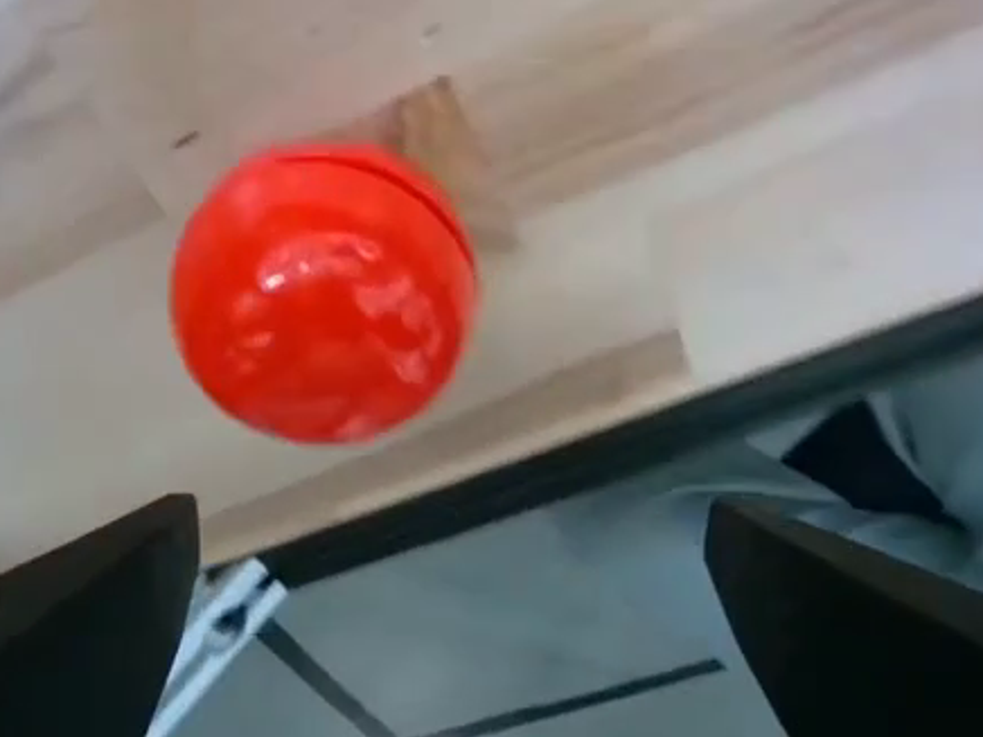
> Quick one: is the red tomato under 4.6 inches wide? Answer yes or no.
yes
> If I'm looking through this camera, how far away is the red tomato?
~4.8 inches
